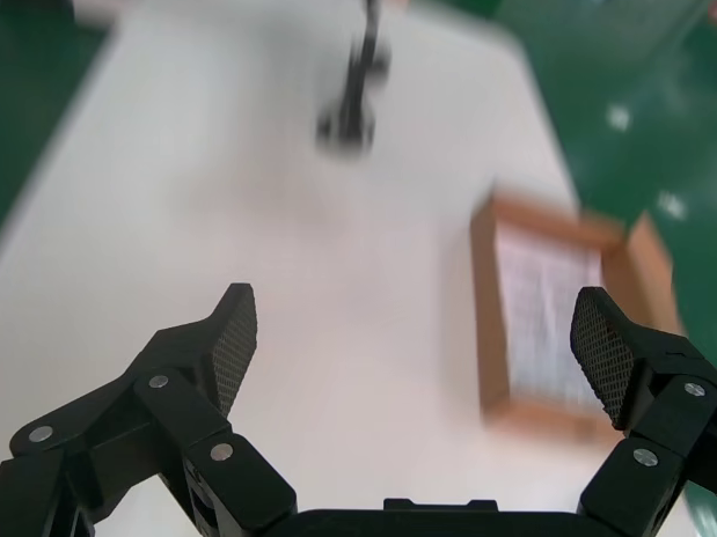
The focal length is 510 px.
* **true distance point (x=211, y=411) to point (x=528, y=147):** 62 cm.
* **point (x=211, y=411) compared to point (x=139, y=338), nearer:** Point (x=211, y=411).
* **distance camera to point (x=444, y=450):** 39 cm.
